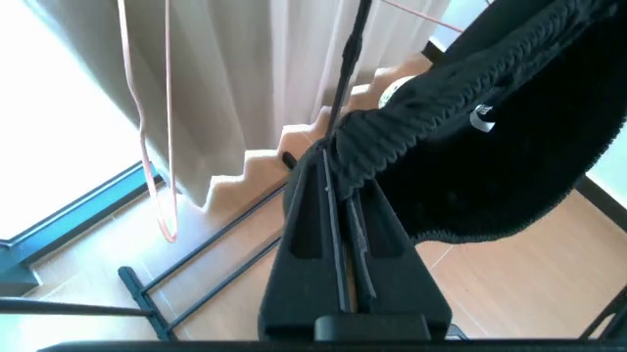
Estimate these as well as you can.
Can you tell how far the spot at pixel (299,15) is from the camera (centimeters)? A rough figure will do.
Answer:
The depth is 87 centimeters.
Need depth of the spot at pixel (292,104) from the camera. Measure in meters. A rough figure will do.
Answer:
Somewhere near 1.24 meters.
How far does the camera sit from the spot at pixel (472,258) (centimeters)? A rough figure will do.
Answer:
About 125 centimeters.
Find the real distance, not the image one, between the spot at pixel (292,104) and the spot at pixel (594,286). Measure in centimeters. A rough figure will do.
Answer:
I'd say 136 centimeters.
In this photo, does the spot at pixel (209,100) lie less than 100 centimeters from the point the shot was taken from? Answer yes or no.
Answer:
yes
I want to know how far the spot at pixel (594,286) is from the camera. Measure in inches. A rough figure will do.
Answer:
Close to 48 inches.
